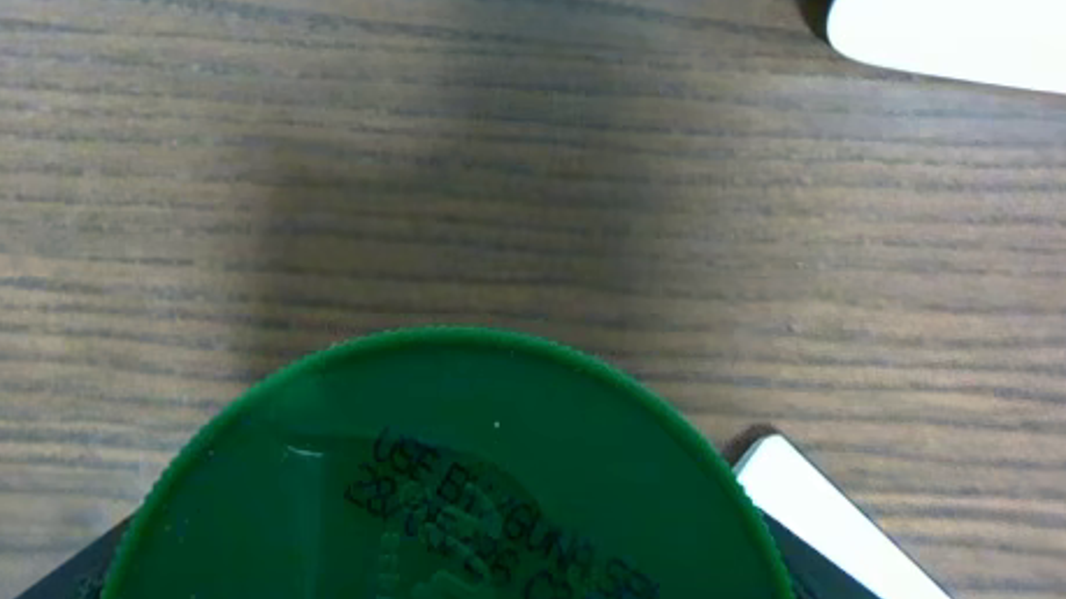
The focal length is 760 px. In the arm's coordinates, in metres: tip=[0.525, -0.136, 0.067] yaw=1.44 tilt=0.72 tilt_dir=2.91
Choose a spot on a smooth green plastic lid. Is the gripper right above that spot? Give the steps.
Smooth green plastic lid: at (449, 525)
Spot straight below the gripper: (435, 553)
Gap right in the picture ≈ -0.001 m
Gap up in the picture ≈ 0.005 m
Picture right, in the arm's axes = (cos(yaw), sin(yaw)) = (cos(1.44), sin(1.44)) = (0.130, 0.991)
Picture up, in the arm's axes = (-sin(yaw), cos(yaw)) = (-0.991, 0.130)
Move = gap right * picture right + gap up * picture up = -0.001 * (0.130, 0.991) + 0.005 * (-0.991, 0.130) = (-0.005, 0.000) m
Goal = tip + move = (0.525, -0.136) + (-0.005, 0.000) = (0.520, -0.136) m
Length of the move = sqrt((-0.005)^2 + 0.000^2) = 0.005 m
Lined up (within 0.02 m)? 0.005 < 0.02, so yes
